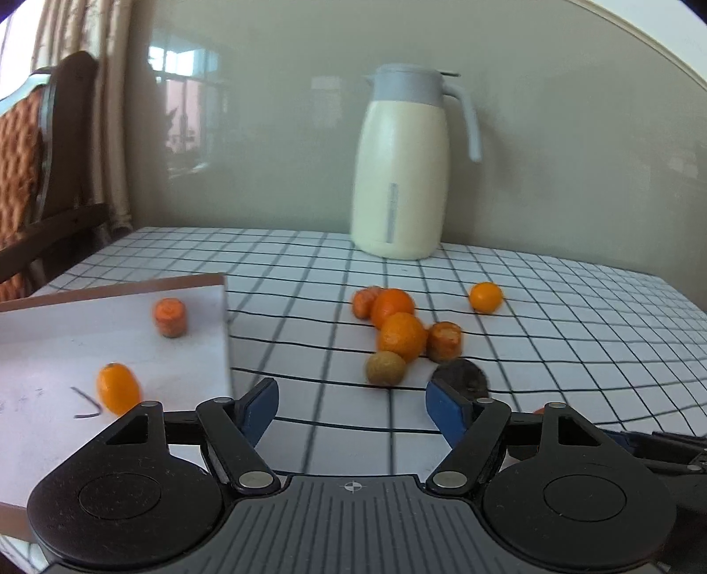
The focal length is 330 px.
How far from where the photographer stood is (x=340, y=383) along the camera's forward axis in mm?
227

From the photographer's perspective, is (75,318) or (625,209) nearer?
(75,318)

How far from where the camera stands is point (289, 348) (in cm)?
26.0

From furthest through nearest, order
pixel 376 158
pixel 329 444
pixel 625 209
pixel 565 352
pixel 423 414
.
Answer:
pixel 625 209, pixel 376 158, pixel 565 352, pixel 423 414, pixel 329 444

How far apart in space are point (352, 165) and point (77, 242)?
53.8 cm

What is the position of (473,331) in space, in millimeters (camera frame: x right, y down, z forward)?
(113, 25, 297)

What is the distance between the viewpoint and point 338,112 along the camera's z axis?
0.482 meters

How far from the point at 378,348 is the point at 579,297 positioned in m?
0.335

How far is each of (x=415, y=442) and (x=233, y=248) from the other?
0.378m

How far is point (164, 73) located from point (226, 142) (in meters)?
0.221

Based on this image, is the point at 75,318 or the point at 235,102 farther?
the point at 235,102

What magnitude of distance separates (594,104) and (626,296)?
367mm

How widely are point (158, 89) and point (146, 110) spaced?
0.050m

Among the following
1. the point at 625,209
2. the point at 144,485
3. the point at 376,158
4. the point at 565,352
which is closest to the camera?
the point at 144,485

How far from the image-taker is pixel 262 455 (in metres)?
0.168

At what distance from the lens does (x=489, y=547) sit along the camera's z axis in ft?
0.133

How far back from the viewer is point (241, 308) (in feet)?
1.015

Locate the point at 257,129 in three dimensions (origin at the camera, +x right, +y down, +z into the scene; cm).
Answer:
(-16.6, -30.4, 50.0)

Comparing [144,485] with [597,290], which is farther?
[597,290]

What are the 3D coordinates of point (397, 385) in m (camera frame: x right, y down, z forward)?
(0.032, 0.058, 0.228)

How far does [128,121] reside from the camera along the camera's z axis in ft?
1.588

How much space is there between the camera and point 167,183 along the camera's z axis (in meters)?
0.548

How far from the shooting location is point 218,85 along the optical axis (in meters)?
0.462
